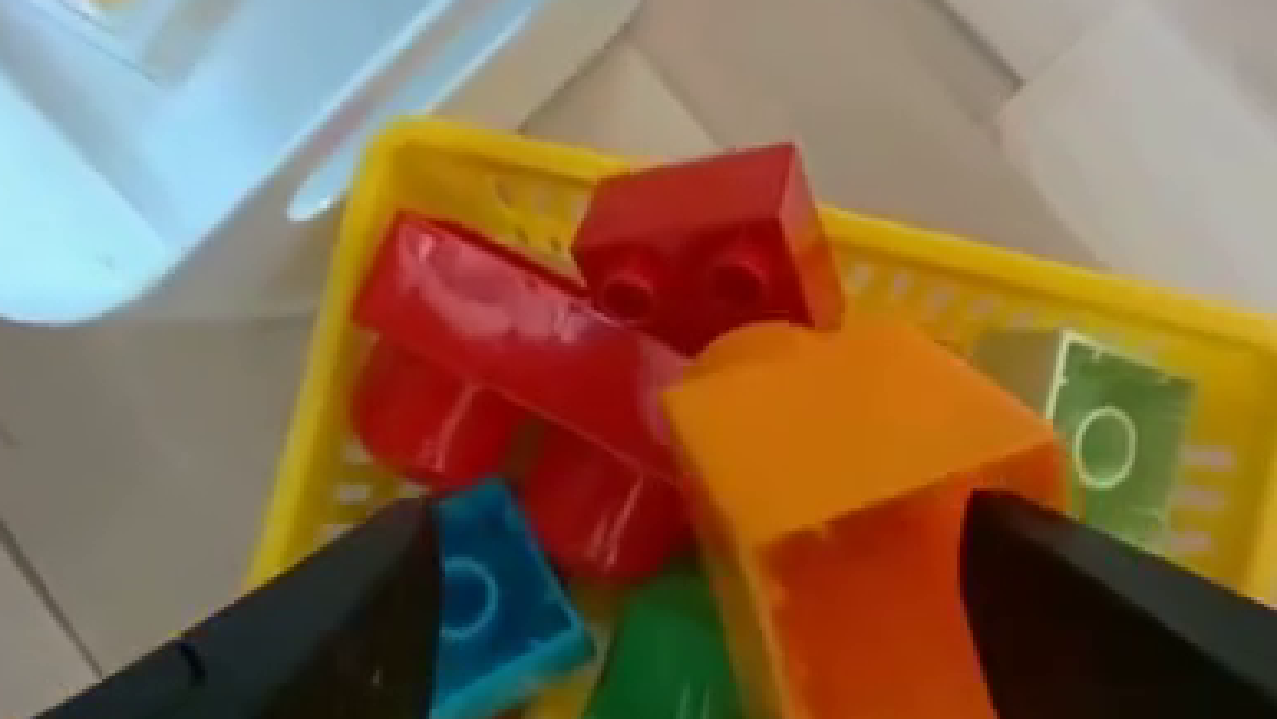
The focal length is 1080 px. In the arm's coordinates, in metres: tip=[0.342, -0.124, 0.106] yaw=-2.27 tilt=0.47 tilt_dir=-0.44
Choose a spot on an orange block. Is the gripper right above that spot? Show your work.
Orange block: at (869, 611)
Going straight down, the gripper lands at: (726, 555)
Gap right in the picture ≈ 0.014 m
Gap up in the picture ≈ -0.004 m
Picture right, in the arm's axes = (cos(yaw), sin(yaw)) = (cos(-2.27), sin(-2.27)) = (-0.644, -0.765)
Picture up, in the arm's axes = (-sin(yaw), cos(yaw)) = (0.765, -0.644)
Move = gap right × picture right + gap up × picture up = 0.014 × (-0.644, -0.765) + (-0.004) × (0.765, -0.644) = (-0.012, -0.008) m
Target = tip + move = (0.342, -0.124) + (-0.012, -0.008) = (0.330, -0.132) m
Distance to move = √((-0.012)² + (-0.008)²) = 0.014 m
Lined up (within 0.02 m)? 0.014 < 0.02, so yes
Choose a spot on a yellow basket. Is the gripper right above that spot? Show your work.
Yellow basket: at (1242, 354)
Going straight down, the gripper lands at: (726, 555)
Gap right in the picture ≈ 0.077 m
Gap up in the picture ≈ 0.027 m
Picture right, in the arm's axes = (cos(yaw), sin(yaw)) = (cos(-2.27), sin(-2.27)) = (-0.644, -0.765)
Picture up, in the arm's axes = (-sin(yaw), cos(yaw)) = (0.765, -0.644)
Move = gap right × picture right + gap up × picture up = 0.077 × (-0.644, -0.765) + 0.027 × (0.765, -0.644) = (-0.029, -0.076) m
Target = tip + move = (0.342, -0.124) + (-0.029, -0.076) = (0.313, -0.200) m
Distance to move = √((-0.029)² + (-0.076)²) = 0.081 m
Lined up (within 0.02 m)? 0.081 ≥ 0.02, so no
